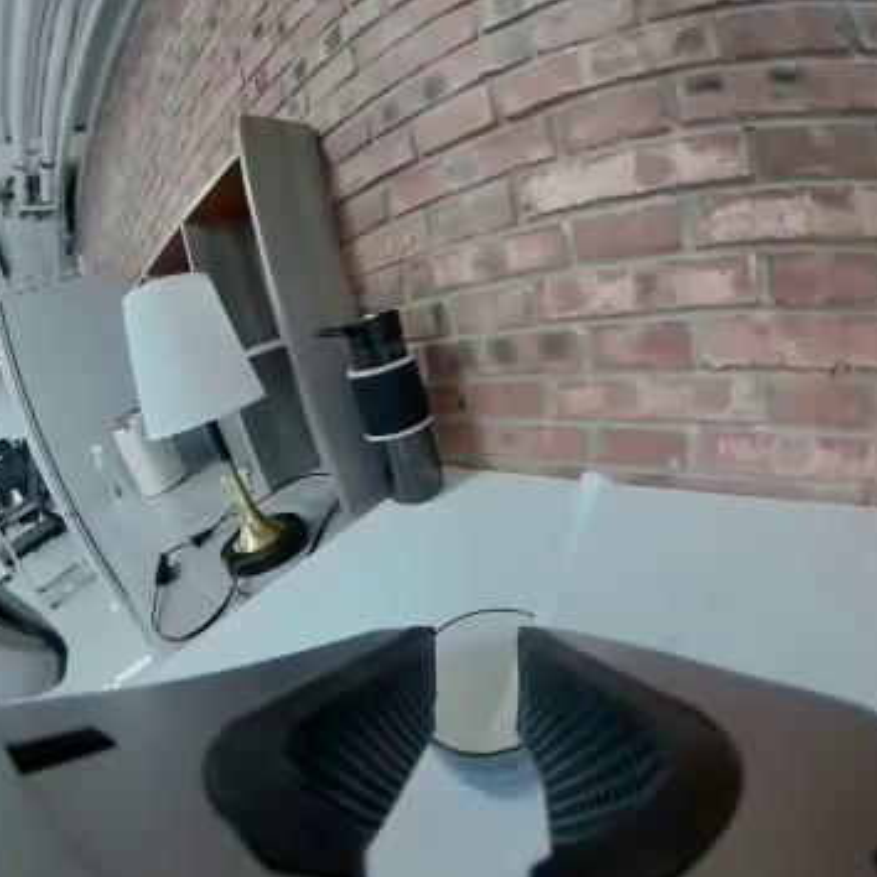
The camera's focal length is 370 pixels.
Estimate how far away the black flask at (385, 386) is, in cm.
46.6
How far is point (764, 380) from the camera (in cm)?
30.8
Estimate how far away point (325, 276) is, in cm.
50.1
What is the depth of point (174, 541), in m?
0.568
